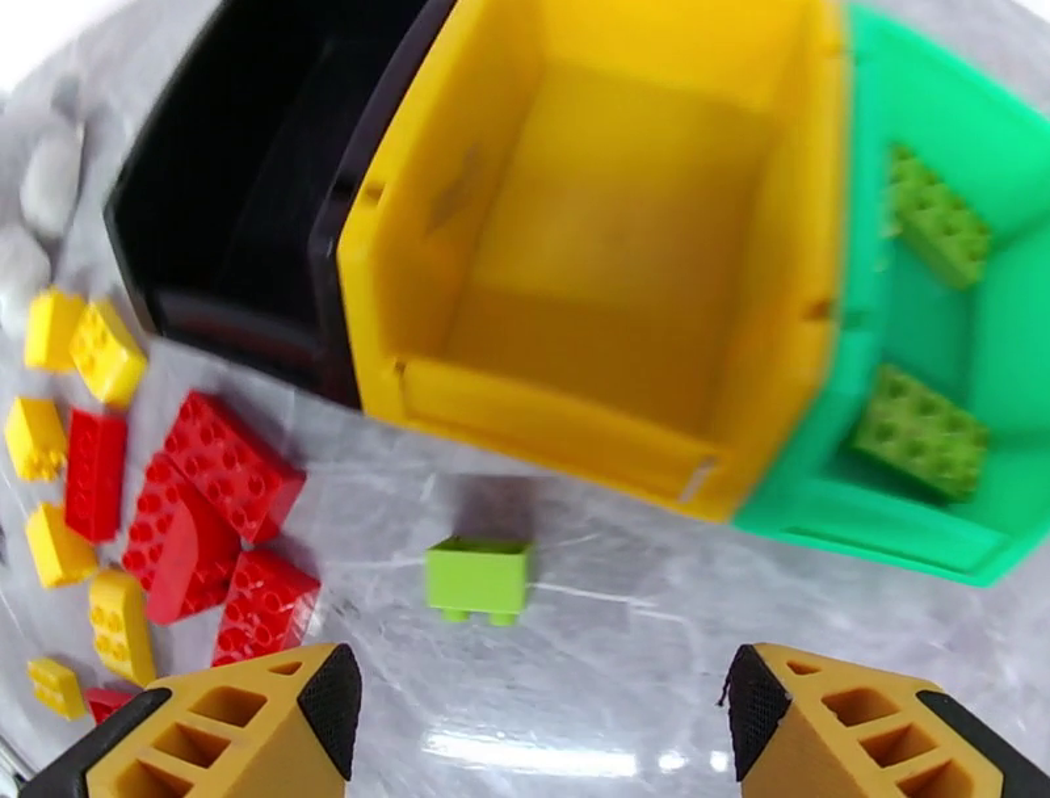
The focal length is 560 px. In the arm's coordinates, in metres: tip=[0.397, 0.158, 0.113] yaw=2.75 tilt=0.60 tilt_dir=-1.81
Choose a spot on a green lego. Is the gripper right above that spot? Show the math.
Green lego: pixel (471, 575)
Spot straight below the gripper: (575, 573)
Error right in the picture ≈ -0.031 m
Error up in the picture ≈ 0.004 m
Picture right, in the arm's axes = (cos(yaw), sin(yaw)) = (cos(2.75), sin(2.75)) = (-0.924, 0.382)
Picture up, in the arm's axes = (-sin(yaw), cos(yaw)) = (-0.382, -0.924)
Move = error right × picture right + error up × picture up = -0.031 × (-0.924, 0.382) + 0.004 × (-0.382, -0.924) = (0.027, -0.016) m
New position = tip + move = (0.397, 0.158) + (0.027, -0.016) = (0.424, 0.142) m
Length of the move = √(0.027² + (-0.016)²) = 0.031 m
Lined up (within 0.02 m)? 0.031 ≥ 0.02, so no
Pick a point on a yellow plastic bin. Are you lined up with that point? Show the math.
Yellow plastic bin: pixel (592, 234)
Spot straight below the gripper: (575, 573)
Error right in the picture ≈ 0.009 m
Error up in the picture ≈ 0.124 m
Picture right, in the arm's axes = (cos(yaw), sin(yaw)) = (cos(2.75), sin(2.75)) = (-0.924, 0.382)
Picture up, in the arm's axes = (-sin(yaw), cos(yaw)) = (-0.382, -0.924)
Move = error right × picture right + error up × picture up = 0.009 × (-0.924, 0.382) + 0.124 × (-0.382, -0.924) = (-0.056, -0.111) m
New position = tip + move = (0.397, 0.158) + (-0.056, -0.111) = (0.341, 0.047) m
Length of the move = √((-0.056)² + (-0.111)²) = 0.124 m
Lined up (within 0.02 m)? 0.124 ≥ 0.02, so no
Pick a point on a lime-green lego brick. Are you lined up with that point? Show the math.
Lime-green lego brick: pixel (910, 428)
Spot straight below the gripper: (575, 573)
Error right in the picture ≈ 0.121 m
Error up in the picture ≈ 0.047 m
Picture right, in the arm's axes = (cos(yaw), sin(yaw)) = (cos(2.75), sin(2.75)) = (-0.924, 0.382)
Picture up, in the arm's axes = (-sin(yaw), cos(yaw)) = (-0.382, -0.924)
Move = error right × picture right + error up × picture up = 0.121 × (-0.924, 0.382) + 0.047 × (-0.382, -0.924) = (-0.130, 0.003) m
New position = tip + move = (0.397, 0.158) + (-0.130, 0.003) = (0.267, 0.161) m
Length of the move = √((-0.130)² + 0.003²) = 0.130 m
Lined up (within 0.02 m)? 0.130 ≥ 0.02, so no
